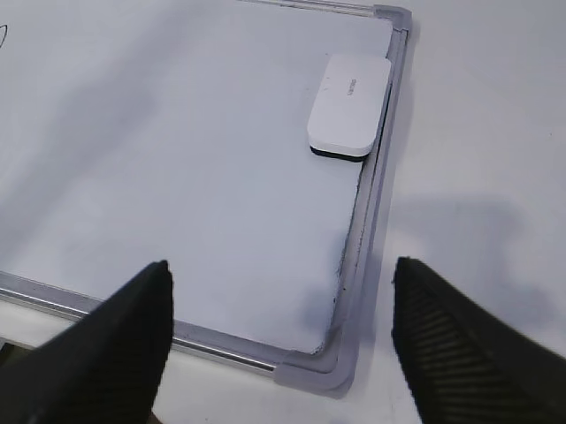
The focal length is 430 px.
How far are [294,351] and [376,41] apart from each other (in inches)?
14.51

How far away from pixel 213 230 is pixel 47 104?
0.829 feet

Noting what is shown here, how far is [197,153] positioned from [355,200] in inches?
6.20

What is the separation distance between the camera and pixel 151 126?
44.2 cm

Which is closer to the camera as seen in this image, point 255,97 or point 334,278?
point 334,278

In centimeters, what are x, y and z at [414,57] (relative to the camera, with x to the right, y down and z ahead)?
(15.1, -16.2, 51.0)

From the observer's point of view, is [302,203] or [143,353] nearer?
[143,353]

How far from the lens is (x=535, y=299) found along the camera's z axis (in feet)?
1.067

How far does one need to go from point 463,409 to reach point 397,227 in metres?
0.293

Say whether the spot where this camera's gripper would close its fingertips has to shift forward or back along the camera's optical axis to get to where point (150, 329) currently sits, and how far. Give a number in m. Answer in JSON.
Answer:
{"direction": "back", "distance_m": 0.020}

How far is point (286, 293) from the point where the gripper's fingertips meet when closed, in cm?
20.8

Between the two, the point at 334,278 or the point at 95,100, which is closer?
the point at 334,278

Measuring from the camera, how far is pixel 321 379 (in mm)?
280

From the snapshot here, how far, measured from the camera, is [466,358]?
80 mm

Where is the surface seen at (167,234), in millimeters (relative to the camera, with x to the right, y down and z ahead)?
(-98, 32, 362)

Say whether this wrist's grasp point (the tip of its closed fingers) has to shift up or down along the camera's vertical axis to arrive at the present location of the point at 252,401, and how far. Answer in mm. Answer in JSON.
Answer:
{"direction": "down", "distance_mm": 111}

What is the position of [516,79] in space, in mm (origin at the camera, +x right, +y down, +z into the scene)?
(254, -127, 480)

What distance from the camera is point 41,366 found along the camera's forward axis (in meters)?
0.071

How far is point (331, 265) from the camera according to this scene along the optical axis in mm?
335

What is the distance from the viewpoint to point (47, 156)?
420 millimetres

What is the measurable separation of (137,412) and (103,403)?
2.1cm

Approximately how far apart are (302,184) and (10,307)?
0.815 feet

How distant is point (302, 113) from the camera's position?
0.443 meters

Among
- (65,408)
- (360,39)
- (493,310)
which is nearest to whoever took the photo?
(65,408)

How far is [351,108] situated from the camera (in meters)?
0.399

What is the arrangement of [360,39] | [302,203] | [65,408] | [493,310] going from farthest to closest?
[360,39], [302,203], [493,310], [65,408]

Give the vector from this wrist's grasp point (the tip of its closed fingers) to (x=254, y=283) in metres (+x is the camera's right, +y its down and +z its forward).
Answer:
(-0.022, 0.041, 0.210)
